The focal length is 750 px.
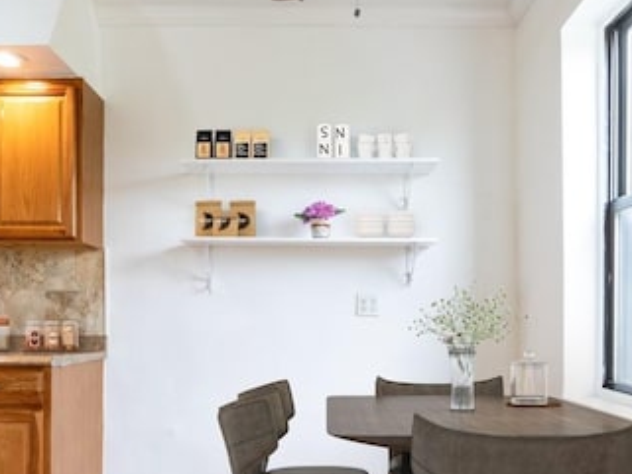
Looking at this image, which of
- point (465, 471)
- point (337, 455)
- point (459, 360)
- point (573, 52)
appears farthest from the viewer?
point (337, 455)

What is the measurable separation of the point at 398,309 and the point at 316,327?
0.45 metres

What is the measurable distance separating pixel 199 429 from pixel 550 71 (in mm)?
2511

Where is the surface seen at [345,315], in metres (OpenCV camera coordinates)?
(0.16, 0.43, 4.02)

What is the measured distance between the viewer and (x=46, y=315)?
405 centimetres

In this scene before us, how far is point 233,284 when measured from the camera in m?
4.06

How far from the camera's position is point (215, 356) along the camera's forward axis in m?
4.03

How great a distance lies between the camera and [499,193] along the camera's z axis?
4076 mm

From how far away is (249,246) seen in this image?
4074 mm

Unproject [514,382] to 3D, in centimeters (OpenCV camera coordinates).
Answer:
(73, 54, 271)

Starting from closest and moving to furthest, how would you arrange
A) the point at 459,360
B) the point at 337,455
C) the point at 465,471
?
the point at 465,471
the point at 459,360
the point at 337,455

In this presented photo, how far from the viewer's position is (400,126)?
4.11m

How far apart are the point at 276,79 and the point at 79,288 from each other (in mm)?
1535

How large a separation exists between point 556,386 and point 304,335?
4.46 feet

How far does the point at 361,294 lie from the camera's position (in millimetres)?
4020

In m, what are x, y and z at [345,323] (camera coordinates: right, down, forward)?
(0.16, 0.47, 4.01)

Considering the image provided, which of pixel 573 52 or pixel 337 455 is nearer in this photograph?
pixel 573 52

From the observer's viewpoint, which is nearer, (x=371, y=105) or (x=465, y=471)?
(x=465, y=471)

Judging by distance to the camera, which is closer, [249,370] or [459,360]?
[459,360]

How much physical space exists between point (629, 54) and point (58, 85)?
266 centimetres

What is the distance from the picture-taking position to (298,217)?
392 centimetres

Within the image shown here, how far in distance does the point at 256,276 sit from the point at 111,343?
33.8 inches

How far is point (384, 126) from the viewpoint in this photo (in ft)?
13.5
